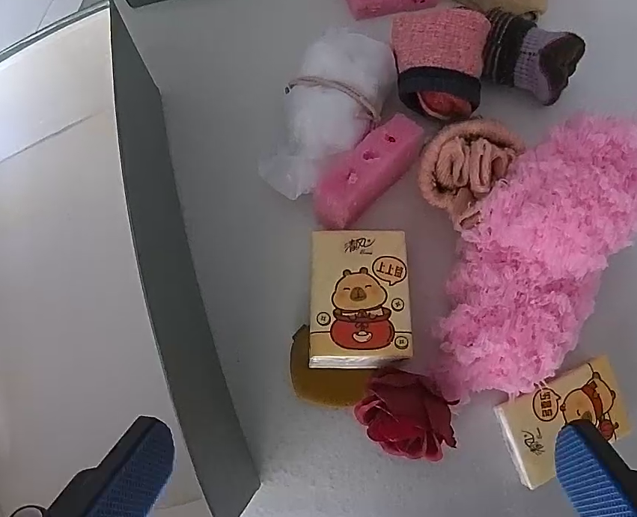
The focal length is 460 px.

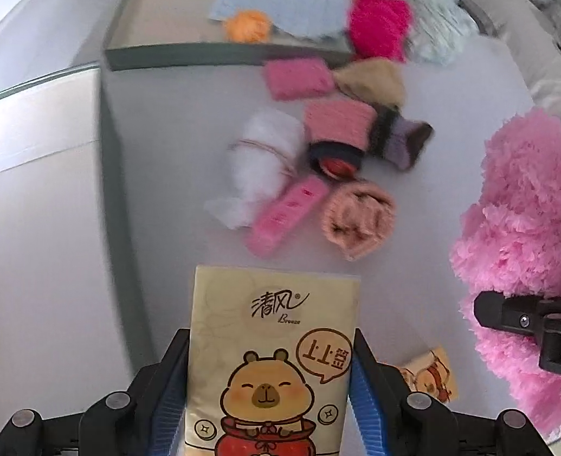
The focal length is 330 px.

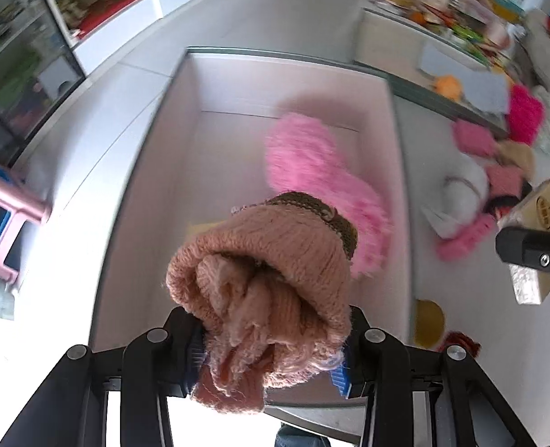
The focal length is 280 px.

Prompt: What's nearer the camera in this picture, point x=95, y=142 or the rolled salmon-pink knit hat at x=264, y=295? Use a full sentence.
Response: Point x=95, y=142 and the rolled salmon-pink knit hat at x=264, y=295 differ in depth, and the closer of them is the rolled salmon-pink knit hat at x=264, y=295.

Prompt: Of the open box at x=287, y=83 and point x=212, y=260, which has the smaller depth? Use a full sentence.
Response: Looking at the open box at x=287, y=83 and point x=212, y=260, what sits nearer the lens is point x=212, y=260.

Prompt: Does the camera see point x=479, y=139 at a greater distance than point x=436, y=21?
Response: Nope.

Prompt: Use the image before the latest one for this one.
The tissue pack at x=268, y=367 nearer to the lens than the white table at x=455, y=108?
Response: Yep.

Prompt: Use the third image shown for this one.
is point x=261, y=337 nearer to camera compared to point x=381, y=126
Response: Yep.

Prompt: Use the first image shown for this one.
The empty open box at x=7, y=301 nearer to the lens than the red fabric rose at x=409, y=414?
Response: Nope.

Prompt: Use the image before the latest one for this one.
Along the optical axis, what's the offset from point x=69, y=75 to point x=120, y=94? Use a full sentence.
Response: Point x=120, y=94 is farther from the camera than point x=69, y=75 by 11.4 centimeters.

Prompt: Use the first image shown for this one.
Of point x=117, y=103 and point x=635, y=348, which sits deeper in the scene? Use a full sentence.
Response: Of point x=117, y=103 and point x=635, y=348, the one sitting further away is point x=635, y=348.

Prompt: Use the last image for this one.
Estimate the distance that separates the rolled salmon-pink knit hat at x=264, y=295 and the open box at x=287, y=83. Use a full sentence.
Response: Between the rolled salmon-pink knit hat at x=264, y=295 and the open box at x=287, y=83, the distance is 22.7 centimeters.

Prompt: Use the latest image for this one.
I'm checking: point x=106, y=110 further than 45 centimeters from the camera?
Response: Yep.

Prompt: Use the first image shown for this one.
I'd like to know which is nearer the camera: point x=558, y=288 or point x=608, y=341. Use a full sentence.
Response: Weighing point x=558, y=288 against point x=608, y=341 for camera distance, the nearer is point x=558, y=288.

